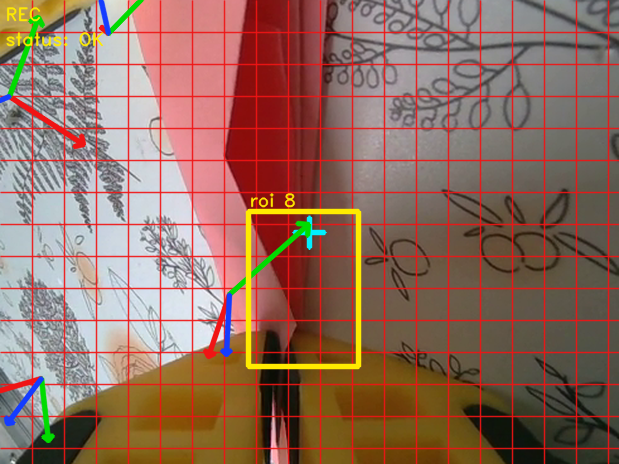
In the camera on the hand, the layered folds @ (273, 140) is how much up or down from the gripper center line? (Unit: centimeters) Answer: 4.4 up
